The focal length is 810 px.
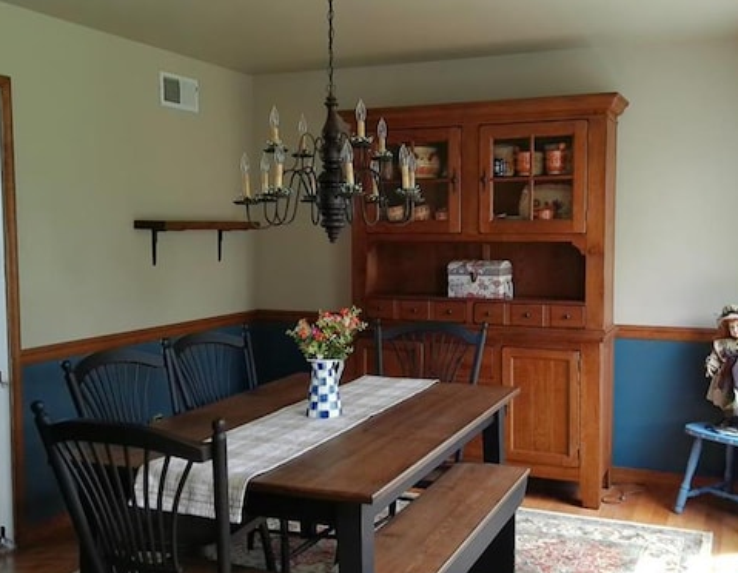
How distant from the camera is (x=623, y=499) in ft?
13.3

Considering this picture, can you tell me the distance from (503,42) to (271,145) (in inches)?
72.9

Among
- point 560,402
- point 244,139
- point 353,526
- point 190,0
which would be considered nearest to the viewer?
point 353,526

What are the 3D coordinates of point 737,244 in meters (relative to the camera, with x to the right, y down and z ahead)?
(1.89, -0.22, 4.03)

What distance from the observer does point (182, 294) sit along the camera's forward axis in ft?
15.1

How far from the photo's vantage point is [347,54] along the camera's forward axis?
4.46 meters

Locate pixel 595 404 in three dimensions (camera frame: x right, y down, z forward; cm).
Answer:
(113, 59, 395)

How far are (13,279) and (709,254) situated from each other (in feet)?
11.0

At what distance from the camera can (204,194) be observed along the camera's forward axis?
15.6ft

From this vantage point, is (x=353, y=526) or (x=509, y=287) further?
(x=509, y=287)

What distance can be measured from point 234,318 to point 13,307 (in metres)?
1.60

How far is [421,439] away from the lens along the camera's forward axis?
2476mm

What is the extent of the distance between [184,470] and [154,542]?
19 centimetres

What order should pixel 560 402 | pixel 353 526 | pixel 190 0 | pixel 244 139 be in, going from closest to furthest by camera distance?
pixel 353 526 < pixel 190 0 < pixel 560 402 < pixel 244 139

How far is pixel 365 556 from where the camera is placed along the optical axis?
6.74ft

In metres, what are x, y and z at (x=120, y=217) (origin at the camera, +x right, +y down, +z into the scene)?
(-1.25, -0.35, 4.15)

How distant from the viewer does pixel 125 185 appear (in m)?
4.18

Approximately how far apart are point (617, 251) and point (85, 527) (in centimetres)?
310

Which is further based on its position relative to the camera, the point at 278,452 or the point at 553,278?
the point at 553,278

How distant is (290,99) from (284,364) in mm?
1662

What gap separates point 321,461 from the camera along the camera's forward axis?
227 centimetres

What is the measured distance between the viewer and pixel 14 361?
3.64 meters

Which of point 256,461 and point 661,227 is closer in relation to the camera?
point 256,461
